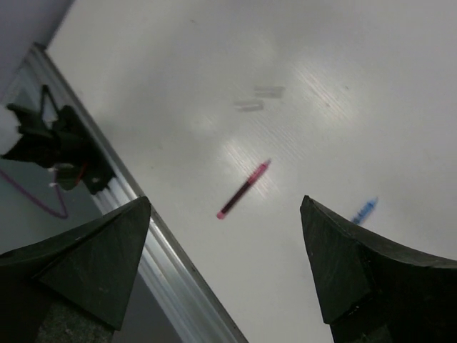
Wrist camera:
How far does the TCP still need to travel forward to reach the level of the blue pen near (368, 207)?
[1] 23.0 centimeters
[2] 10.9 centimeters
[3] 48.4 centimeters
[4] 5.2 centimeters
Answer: [2] 10.9 centimeters
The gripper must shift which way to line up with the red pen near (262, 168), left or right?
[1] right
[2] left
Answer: [1] right
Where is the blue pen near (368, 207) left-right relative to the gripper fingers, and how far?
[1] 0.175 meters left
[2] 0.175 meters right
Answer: [2] 0.175 meters right
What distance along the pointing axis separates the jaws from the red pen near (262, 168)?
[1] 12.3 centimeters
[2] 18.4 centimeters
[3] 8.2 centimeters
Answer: [2] 18.4 centimeters
